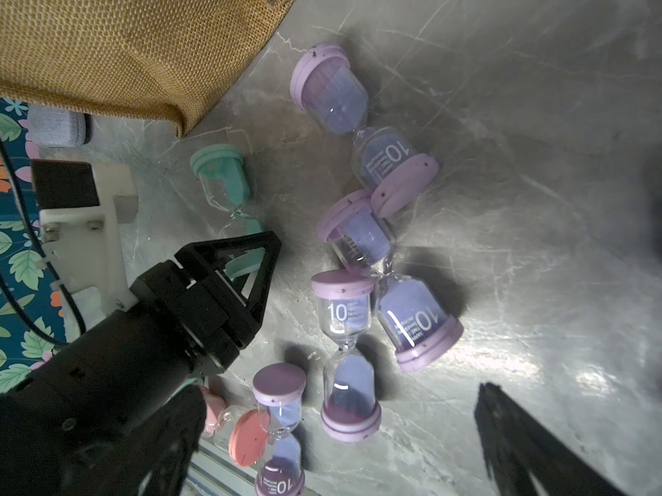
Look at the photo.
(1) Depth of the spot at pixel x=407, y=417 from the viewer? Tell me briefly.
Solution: The spot at pixel x=407, y=417 has a depth from the camera of 207 millimeters.
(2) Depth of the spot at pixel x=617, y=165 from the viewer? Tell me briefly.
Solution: The spot at pixel x=617, y=165 has a depth from the camera of 134 millimeters.
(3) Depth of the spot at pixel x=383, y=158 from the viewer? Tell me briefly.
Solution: The spot at pixel x=383, y=158 has a depth from the camera of 153 millimeters.
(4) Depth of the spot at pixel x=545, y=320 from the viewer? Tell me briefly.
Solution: The spot at pixel x=545, y=320 has a depth from the camera of 157 millimeters.
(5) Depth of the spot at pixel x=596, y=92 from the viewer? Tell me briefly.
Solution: The spot at pixel x=596, y=92 has a depth from the camera of 135 millimeters.
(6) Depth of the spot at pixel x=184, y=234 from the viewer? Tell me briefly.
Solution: The spot at pixel x=184, y=234 has a depth from the camera of 322 millimeters.
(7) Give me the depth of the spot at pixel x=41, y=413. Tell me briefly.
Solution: The estimated depth of the spot at pixel x=41, y=413 from the camera is 123 millimeters.
